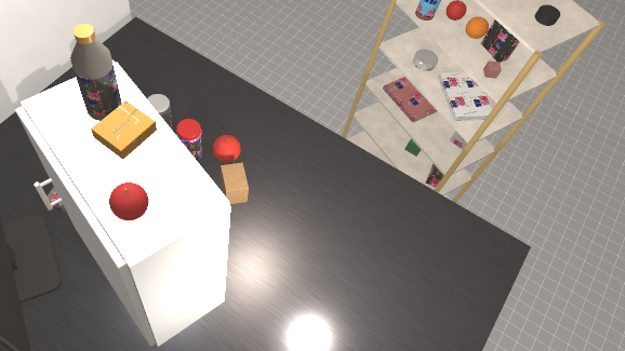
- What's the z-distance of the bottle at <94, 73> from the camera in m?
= 0.78
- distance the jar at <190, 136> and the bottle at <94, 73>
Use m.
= 0.55
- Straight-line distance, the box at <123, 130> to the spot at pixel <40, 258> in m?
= 0.57
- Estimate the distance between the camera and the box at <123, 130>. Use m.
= 0.84
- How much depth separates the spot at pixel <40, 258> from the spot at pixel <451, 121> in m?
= 0.69
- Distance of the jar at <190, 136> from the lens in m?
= 1.33
